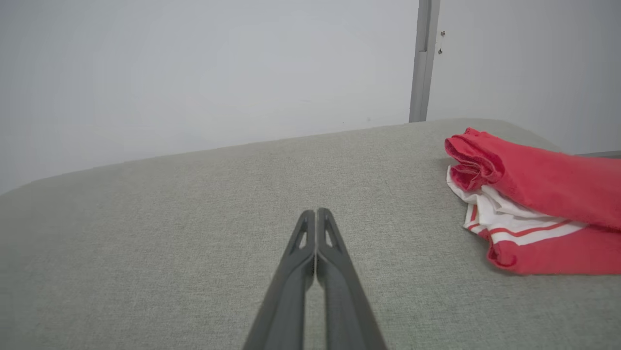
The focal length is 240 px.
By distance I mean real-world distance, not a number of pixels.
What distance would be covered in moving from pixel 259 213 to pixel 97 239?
0.197 metres

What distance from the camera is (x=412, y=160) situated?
310 millimetres

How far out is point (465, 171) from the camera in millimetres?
241

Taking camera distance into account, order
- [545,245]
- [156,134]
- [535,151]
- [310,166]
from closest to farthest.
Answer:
[545,245] → [535,151] → [310,166] → [156,134]

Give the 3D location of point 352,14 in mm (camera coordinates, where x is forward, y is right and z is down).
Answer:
(504, 95, -339)

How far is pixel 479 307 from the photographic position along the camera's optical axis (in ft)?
0.523

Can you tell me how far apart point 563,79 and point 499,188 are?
2.541 ft

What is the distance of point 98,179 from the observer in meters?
0.432

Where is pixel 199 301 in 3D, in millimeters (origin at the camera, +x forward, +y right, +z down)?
(194, -89, 105)

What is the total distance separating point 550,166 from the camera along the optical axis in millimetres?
214

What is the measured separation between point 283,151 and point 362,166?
0.133 meters

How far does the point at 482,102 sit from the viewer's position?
67.5 centimetres

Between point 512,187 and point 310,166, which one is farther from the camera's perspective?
point 310,166

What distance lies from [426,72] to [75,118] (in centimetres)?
93.6

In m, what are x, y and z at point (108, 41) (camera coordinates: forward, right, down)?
(0.515, -0.446, -0.295)

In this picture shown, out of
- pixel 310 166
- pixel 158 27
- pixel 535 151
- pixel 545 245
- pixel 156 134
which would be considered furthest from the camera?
pixel 156 134

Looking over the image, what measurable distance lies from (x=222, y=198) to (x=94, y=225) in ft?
0.563

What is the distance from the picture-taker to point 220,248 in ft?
0.765

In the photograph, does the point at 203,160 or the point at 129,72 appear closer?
the point at 203,160

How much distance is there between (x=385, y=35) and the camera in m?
0.527

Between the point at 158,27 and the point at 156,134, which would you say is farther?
the point at 156,134

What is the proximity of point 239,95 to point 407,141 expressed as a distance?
16.55 inches

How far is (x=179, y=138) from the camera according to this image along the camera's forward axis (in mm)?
645
